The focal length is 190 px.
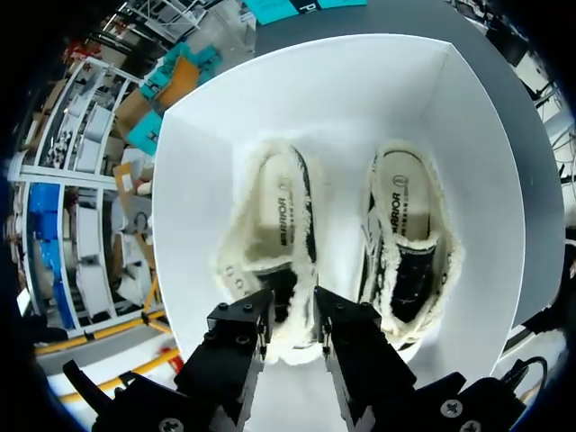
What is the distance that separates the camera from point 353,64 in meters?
0.120

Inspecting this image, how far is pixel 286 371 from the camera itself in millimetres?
203

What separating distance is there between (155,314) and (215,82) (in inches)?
65.25

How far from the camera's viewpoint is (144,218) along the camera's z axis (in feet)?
3.387

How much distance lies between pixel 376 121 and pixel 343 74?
0.318 feet

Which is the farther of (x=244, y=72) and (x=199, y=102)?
(x=199, y=102)

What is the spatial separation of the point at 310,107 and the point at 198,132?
0.140 m

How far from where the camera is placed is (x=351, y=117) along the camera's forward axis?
212 mm

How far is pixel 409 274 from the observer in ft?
0.432

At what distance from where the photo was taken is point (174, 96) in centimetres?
100.2

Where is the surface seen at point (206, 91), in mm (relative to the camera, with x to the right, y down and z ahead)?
(-84, -127, 139)

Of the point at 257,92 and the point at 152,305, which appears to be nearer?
the point at 257,92

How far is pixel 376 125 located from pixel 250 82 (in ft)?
0.537

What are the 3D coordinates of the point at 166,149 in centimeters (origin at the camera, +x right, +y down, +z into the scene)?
(-13.5, -7.6, 15.9)

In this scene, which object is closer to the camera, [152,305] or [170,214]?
[170,214]

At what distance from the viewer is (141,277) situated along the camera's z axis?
135.2 centimetres

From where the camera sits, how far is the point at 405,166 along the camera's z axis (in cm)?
15.9

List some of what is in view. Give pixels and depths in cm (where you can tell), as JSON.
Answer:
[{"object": "shoe", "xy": [278, 216]}, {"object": "white box", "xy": [396, 99], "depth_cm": 16.4}]
